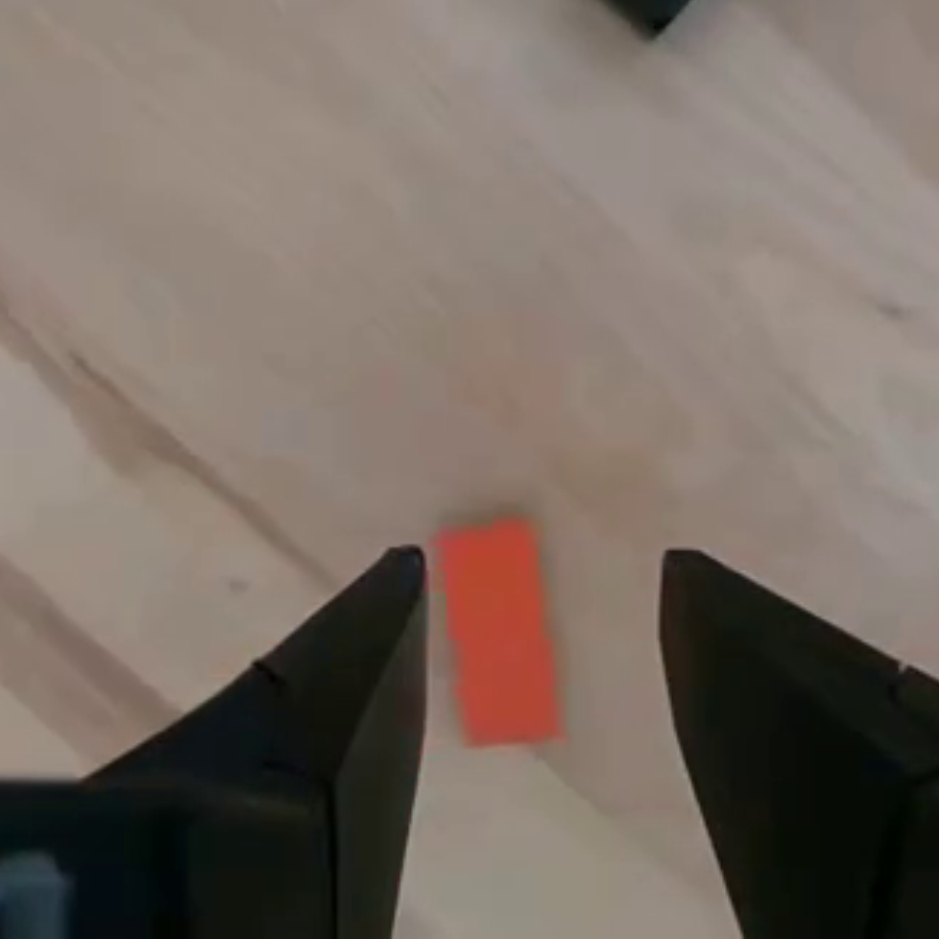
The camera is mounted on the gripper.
Measured sideways from the fingers, the position of the orange-red eraser is 1 mm to the left.
Looking down the gripper's axis, the fingertips are behind the orange-red eraser by 68 mm.
Viewed through the wrist-mounted camera, the orange-red eraser is displaced vertically from the gripper's boresight by 51 mm down.
